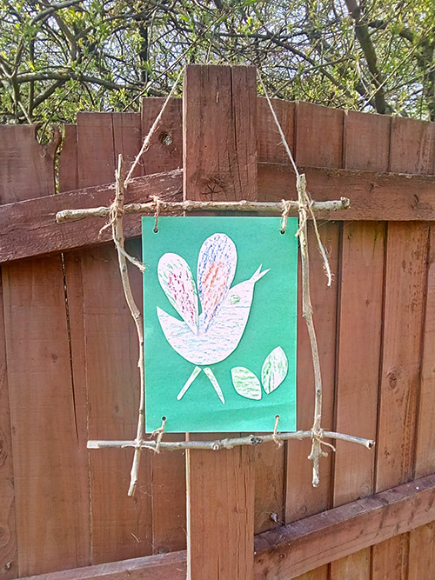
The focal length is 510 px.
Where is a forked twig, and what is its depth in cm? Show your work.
Location: (131, 305)
Opposite edges: (118, 156), (134, 490)
Apparent size = √((134 − 118)² + (490 − 156)²) = 334 px
True size ≈ 44.7 cm
Distance = focal length × true size / apparent size = 510 × 44.7 / 334 = 68.3 cm
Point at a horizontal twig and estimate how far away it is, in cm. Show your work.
Location: (204, 208)
Opposite edges: (56, 216), (348, 203)
Apparent size = √((348 − 56)² + (216 − 203)²) = 292 px
True size ≈ 40.4 cm
Distance = focal length × true size / apparent size = 510 × 40.4 / 292 = 70.6 cm
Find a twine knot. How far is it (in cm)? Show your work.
Location: (157, 212)
Opposite edges: (156, 233), (157, 196)
Apparent size = √((157 − 156)² + (233 − 196)²) = 37 px
True size ≈ 5.0 cm
Distance = focal length × true size / apparent size = 510 × 5.0 / 37 = 68.9 cm
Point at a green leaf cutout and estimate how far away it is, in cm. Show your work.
Location: (274, 370)
Opposite edges: (267, 393), (280, 347)
Apparent size = √((280 − 267)² + (393 − 347)²) = 48 px
True size ≈ 6.9 cm
Distance = focal length × true size / apparent size = 510 × 6.9 / 48 = 73.3 cm
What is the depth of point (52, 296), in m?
0.844
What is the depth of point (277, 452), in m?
0.942
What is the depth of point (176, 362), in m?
0.724
